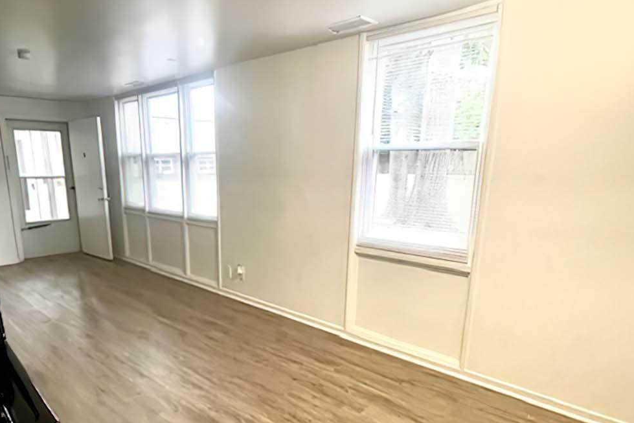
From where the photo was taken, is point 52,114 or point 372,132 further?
point 52,114

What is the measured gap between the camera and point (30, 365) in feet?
8.60

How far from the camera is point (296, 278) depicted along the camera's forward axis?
3.66 m

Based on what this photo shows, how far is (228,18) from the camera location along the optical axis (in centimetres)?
274

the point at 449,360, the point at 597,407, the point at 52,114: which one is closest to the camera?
the point at 597,407

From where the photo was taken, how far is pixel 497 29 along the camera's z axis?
8.82 feet

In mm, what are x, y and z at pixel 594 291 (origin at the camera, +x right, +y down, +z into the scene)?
(1340, 454, 2425)

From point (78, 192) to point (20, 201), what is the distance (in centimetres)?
73

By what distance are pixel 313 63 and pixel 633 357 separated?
2.62 meters

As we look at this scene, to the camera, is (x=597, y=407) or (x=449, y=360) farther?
(x=449, y=360)

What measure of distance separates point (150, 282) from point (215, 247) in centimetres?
94

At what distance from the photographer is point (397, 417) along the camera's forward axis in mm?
2344

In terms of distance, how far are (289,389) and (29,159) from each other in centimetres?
495

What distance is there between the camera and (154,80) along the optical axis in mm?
4585

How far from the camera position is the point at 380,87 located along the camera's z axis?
10.4ft

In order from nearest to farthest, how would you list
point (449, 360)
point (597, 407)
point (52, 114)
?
1. point (597, 407)
2. point (449, 360)
3. point (52, 114)

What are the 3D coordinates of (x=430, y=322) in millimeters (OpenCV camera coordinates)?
(674, 779, 2950)

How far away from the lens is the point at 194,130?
450cm

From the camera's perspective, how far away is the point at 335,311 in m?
3.40

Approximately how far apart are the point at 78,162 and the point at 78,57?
268 cm

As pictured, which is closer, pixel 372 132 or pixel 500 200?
pixel 500 200

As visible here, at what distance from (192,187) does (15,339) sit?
219 cm

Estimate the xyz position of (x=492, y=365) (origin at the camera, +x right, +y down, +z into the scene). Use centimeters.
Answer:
(97, 96, 269)
